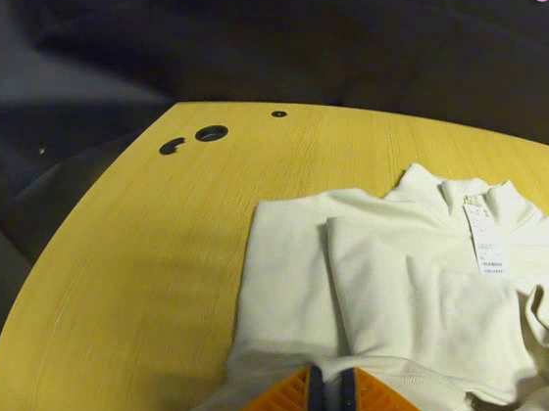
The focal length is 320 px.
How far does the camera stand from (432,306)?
21.1cm

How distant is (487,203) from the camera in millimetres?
329

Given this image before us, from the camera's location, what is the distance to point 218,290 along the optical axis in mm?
276

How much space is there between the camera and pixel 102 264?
0.307 m

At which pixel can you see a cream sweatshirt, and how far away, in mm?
[425, 306], 212 mm

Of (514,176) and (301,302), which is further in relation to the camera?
(514,176)

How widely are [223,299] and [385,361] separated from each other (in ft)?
0.550

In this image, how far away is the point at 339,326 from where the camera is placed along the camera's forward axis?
22.6 centimetres

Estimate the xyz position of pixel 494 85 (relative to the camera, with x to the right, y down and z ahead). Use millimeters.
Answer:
(358, -250, 406)

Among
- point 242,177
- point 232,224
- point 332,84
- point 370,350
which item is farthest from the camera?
point 332,84

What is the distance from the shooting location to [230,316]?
0.827 feet

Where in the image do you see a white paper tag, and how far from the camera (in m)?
(488, 240), 0.284 m

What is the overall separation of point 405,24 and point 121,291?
53.4 centimetres

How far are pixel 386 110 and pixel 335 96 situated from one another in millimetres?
100

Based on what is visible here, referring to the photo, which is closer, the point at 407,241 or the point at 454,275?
the point at 454,275

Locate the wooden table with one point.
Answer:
[123,296]

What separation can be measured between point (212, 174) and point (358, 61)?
310 millimetres

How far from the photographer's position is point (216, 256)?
0.308 m

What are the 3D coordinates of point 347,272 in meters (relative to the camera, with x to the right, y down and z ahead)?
(0.059, 0.062, 0.245)

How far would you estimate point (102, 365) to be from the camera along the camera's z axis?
21.4cm
